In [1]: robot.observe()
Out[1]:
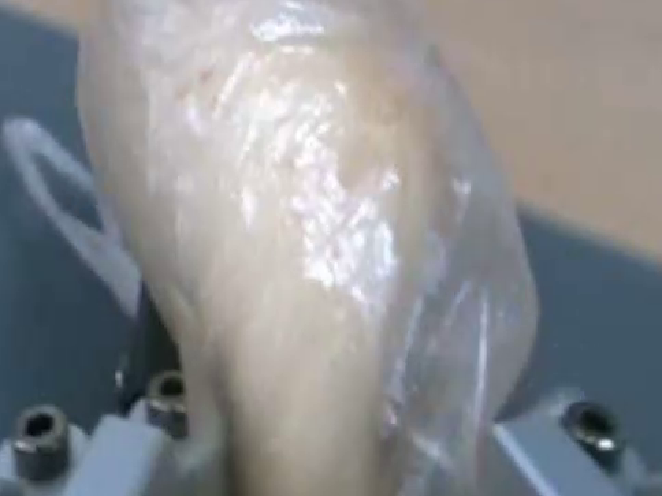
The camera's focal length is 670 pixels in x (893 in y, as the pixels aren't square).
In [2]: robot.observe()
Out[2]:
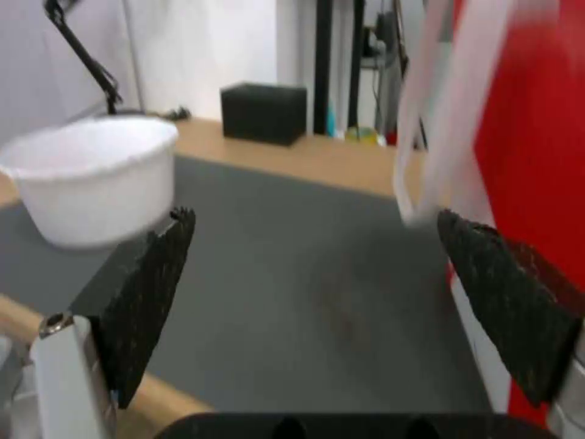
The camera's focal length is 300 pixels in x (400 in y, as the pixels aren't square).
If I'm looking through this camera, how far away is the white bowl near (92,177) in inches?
14.6
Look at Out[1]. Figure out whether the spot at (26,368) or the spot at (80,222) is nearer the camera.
spot at (26,368)
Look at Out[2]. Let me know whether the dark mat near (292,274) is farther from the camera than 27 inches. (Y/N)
N.
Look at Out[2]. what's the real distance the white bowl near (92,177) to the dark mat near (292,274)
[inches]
10.6
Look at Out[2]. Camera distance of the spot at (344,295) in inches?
14.1
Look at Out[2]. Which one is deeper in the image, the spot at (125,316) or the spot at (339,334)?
spot at (339,334)
